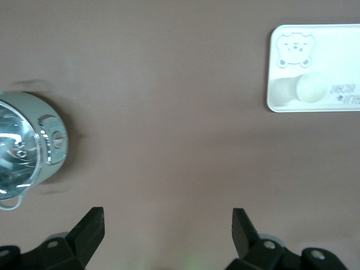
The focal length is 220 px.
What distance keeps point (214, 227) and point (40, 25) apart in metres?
0.739

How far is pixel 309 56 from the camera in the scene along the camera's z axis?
0.572m

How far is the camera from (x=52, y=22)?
1.791 feet

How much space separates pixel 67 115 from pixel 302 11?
67.7 centimetres

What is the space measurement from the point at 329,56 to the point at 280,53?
133 mm

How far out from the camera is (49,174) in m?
0.545

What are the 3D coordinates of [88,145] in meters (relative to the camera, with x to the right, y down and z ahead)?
(-0.264, 0.023, 0.615)

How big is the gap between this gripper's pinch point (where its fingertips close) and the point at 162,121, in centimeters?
45.5

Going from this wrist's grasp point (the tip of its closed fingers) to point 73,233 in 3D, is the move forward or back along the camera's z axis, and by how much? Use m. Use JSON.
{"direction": "back", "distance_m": 0.045}

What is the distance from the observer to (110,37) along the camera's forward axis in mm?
556

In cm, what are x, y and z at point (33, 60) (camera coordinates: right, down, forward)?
(-38.6, -20.1, 56.4)

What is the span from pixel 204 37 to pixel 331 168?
1.732ft

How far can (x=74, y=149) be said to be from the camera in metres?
0.617

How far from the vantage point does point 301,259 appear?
0.329ft

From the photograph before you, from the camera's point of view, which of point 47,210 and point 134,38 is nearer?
point 134,38

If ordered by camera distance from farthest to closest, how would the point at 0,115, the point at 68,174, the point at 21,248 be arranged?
the point at 21,248
the point at 68,174
the point at 0,115

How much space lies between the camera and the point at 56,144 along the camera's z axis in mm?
516

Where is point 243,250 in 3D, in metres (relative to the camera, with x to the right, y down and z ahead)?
(0.036, 0.067, 0.128)

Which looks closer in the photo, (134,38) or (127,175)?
(134,38)

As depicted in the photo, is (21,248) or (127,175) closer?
(127,175)

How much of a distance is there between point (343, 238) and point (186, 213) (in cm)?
51.2

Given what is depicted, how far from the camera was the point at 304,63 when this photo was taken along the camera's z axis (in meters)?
0.576

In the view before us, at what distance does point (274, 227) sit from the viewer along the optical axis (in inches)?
26.81

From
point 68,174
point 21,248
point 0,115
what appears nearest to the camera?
point 0,115

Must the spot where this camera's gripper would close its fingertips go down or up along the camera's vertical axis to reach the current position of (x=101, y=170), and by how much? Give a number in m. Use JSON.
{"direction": "down", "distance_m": 0.033}

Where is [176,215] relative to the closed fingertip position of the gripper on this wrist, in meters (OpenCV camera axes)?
(-0.006, 0.177, 0.501)

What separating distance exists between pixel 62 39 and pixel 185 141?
0.417m
